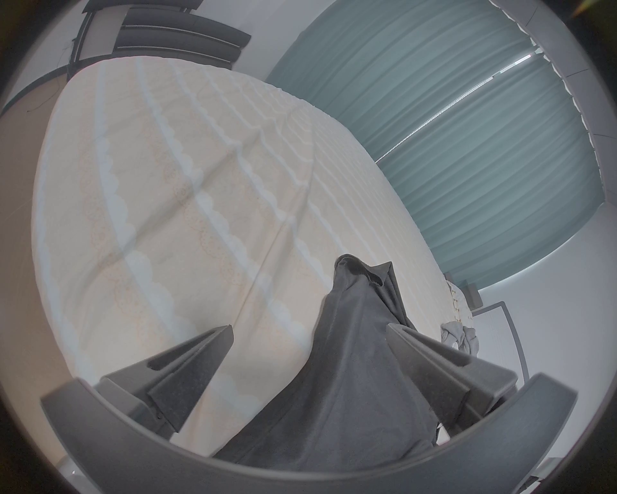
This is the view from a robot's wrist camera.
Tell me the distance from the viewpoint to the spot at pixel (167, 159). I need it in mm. 123 mm
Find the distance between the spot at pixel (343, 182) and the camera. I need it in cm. 38.8 cm
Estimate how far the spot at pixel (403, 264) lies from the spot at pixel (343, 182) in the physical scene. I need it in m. 0.285 m
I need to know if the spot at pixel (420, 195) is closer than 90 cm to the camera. No
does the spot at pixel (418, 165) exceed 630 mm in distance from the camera Yes
